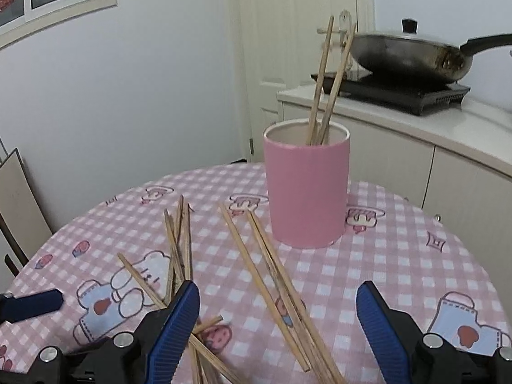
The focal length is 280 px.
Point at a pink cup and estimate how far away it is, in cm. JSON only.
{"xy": [306, 178], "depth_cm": 23.4}
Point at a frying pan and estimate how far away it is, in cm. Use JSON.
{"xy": [395, 53], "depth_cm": 45.8}
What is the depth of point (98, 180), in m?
1.365
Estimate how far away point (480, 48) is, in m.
0.333
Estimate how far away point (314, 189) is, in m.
0.240
